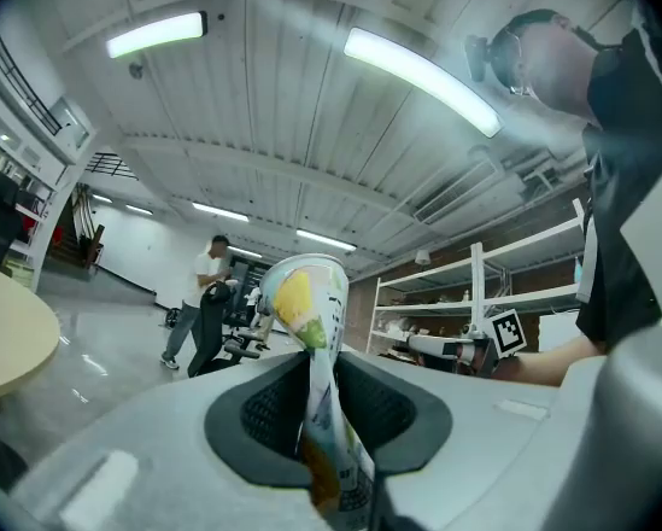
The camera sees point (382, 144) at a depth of 5.7 feet.
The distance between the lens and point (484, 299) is 4.4 feet.
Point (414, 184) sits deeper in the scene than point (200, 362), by 3.8 feet.
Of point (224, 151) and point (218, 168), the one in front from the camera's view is point (224, 151).
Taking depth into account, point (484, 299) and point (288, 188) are 9.7 feet apart.
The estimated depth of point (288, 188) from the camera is 9.2 feet.
